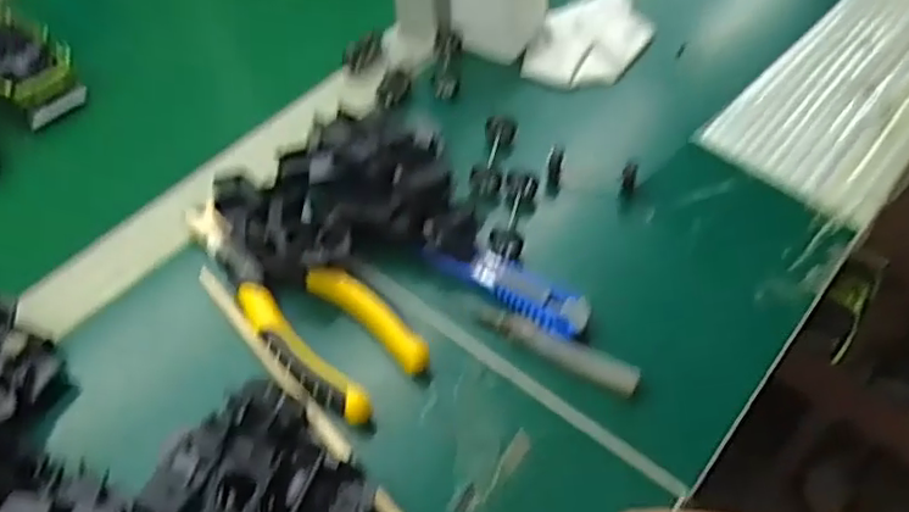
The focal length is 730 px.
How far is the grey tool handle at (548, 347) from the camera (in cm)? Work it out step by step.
Edge pixels: (475, 312), (638, 385)
Real span across the view ~ 9.1 cm
Apparent span = sqrt((638 - 475)**2 + (385 - 312)**2) = 179 px
Depth = focal length * real span / apparent span = 730 * 9.1 / 179 = 37.1 cm
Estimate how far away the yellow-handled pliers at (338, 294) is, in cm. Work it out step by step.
Edge pixels: (185, 216), (370, 401)
Real span across the view ~ 14.0 cm
Apparent span = sqrt((370 - 185)**2 + (401 - 216)**2) = 262 px
Depth = focal length * real span / apparent span = 730 * 14.0 / 262 = 39.0 cm
